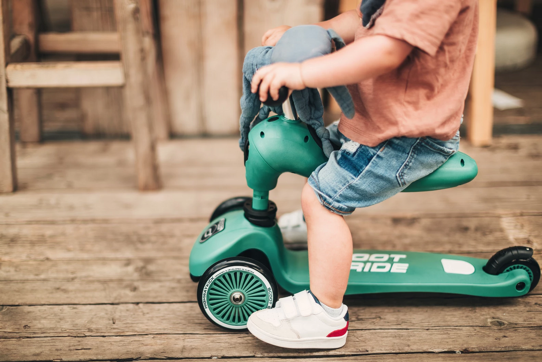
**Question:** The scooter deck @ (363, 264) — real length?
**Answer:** 513 millimetres

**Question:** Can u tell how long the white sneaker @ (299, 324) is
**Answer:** 141 millimetres

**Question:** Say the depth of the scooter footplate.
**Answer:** 1144 millimetres

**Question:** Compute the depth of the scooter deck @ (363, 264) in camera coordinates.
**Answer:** 1164 millimetres

